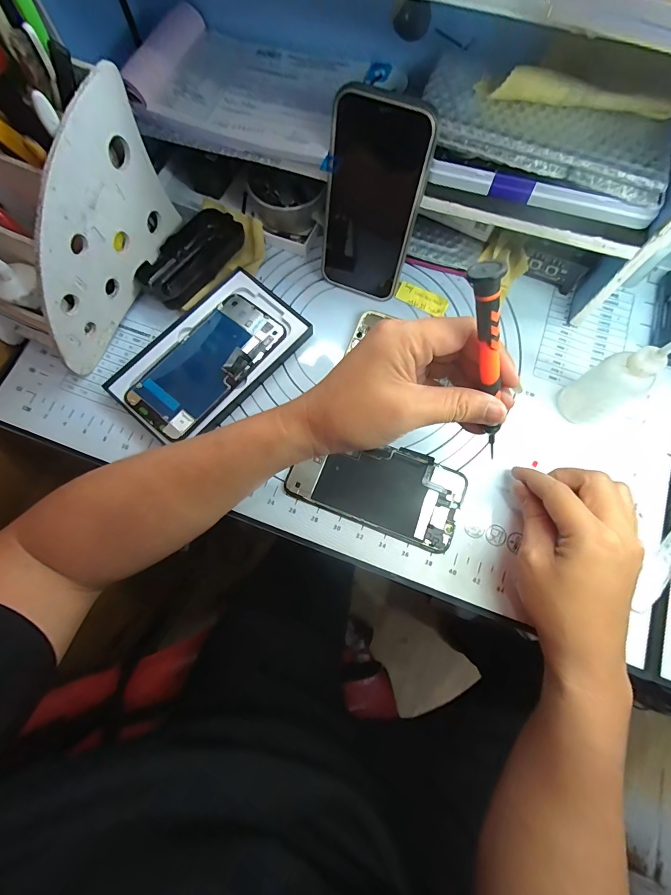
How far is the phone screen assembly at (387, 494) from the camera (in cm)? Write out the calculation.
Endpoints: (290, 469), (454, 533)
Real span: about 14.9 cm
Apparent span = sqrt((454 - 290)^2 + (533 - 469)^2) = 176 px
Focal length: about 380 px
Depth = focal length * real span / apparent span = 380 * 14.9 / 176 = 32.2 cm
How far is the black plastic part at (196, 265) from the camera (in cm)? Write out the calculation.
Endpoints: (232, 216), (154, 297)
Real span: about 10.9 cm
Apparent span = sqrt((232 - 154)^2 + (297 - 216)^2) = 112 px
Depth = focal length * real span / apparent span = 380 * 10.9 / 112 = 37.0 cm
